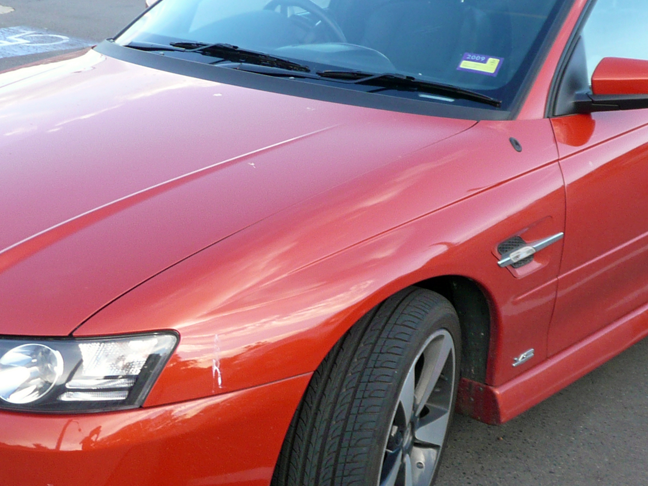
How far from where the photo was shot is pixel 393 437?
266cm

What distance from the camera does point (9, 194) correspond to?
2540 mm

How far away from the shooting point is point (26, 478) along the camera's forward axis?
209 centimetres

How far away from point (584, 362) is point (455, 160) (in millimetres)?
905

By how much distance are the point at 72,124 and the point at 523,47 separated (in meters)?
1.30

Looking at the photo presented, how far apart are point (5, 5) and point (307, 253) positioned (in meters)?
10.9

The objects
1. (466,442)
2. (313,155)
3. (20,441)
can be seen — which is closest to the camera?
(20,441)

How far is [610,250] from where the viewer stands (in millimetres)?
3210

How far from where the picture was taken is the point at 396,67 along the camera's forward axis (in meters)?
3.22

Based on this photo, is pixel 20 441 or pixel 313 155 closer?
pixel 20 441

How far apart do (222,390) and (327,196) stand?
0.55 meters

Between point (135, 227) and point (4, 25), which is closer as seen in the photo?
point (135, 227)

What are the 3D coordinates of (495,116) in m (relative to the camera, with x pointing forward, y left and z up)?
(2.95, -0.47, 0.35)

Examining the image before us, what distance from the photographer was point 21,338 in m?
2.12

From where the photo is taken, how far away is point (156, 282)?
7.20 feet

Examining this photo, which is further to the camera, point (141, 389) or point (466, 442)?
point (466, 442)

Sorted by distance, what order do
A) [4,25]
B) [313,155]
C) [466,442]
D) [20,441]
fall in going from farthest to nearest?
[4,25]
[466,442]
[313,155]
[20,441]

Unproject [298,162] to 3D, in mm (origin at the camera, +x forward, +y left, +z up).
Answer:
(2651, 62, 198)

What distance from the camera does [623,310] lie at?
3.43m

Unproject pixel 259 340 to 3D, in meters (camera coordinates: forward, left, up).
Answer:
(2.24, 0.13, -0.20)

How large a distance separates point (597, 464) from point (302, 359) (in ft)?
4.66

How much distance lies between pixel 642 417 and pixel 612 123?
3.51 feet

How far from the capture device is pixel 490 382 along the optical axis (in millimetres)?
2956
